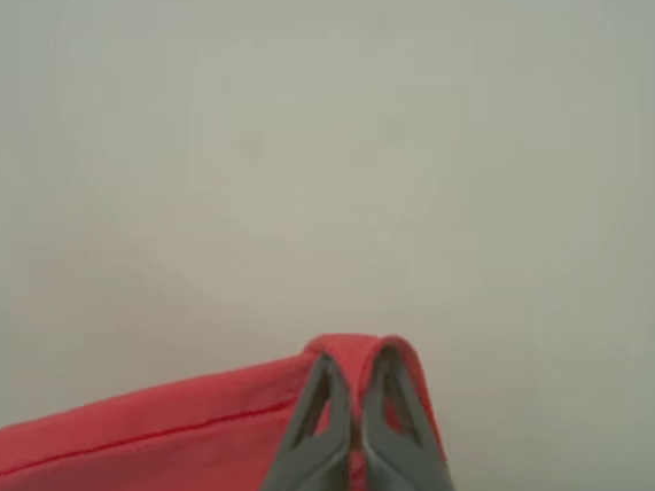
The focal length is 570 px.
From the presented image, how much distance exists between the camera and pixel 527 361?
34.6 centimetres

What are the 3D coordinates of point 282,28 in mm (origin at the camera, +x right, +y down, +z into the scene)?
(-22, -111, 318)

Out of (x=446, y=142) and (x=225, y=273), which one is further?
(x=225, y=273)

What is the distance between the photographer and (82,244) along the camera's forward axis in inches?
15.44

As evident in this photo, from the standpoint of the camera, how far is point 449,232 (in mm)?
331

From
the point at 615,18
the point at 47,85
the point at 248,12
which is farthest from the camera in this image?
the point at 47,85

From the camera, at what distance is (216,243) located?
36.9 centimetres

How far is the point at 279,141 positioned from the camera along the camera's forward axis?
0.338 m

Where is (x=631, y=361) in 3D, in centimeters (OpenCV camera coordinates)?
(19.0, 7.1, 32.9)

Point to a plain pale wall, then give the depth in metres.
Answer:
(377,64), 0.312 metres

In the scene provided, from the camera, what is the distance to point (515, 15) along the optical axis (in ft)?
0.947

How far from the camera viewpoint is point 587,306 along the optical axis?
325 millimetres

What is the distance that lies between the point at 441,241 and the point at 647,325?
0.445ft

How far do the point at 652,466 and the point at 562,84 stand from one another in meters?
0.260

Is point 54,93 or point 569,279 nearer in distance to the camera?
point 569,279

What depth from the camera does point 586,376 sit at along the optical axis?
1.113ft

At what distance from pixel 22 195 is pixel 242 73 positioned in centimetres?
17.3

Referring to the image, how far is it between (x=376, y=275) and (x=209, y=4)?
0.170m
